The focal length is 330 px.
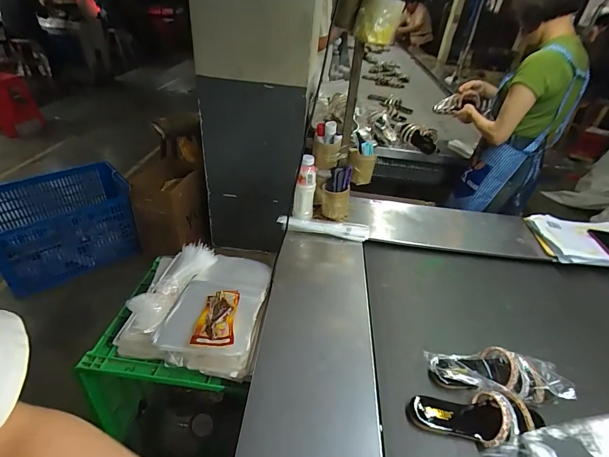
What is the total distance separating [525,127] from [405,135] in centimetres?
52.9

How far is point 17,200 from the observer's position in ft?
6.29

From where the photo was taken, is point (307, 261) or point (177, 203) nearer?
point (307, 261)

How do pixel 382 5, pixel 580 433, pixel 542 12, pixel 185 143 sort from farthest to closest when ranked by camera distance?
pixel 185 143 → pixel 542 12 → pixel 382 5 → pixel 580 433

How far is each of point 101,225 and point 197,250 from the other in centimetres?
137.4

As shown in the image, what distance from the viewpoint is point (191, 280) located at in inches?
34.27

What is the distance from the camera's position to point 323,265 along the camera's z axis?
3.350ft

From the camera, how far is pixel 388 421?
63.1cm

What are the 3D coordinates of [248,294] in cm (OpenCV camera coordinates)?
(-14.0, 16.5, 83.7)

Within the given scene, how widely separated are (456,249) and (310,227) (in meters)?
0.46

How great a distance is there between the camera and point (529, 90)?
3.765 feet

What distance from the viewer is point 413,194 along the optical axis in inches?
71.51

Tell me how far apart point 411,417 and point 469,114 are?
4.117 feet

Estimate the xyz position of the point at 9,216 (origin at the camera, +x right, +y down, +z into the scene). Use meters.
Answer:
(-1.674, -0.066, 1.896)

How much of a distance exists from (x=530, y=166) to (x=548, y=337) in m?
0.82

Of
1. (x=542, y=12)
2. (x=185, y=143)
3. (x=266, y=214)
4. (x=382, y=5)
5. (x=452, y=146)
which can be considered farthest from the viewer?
(x=185, y=143)

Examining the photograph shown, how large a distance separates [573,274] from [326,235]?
2.508ft

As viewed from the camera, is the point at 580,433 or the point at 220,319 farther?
the point at 220,319

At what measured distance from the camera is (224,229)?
6.469 ft

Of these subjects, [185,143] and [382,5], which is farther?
[185,143]

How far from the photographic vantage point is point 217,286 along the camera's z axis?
0.87 m

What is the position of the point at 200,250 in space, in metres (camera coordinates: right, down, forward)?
(-0.293, 0.062, 0.943)

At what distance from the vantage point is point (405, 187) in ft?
5.97
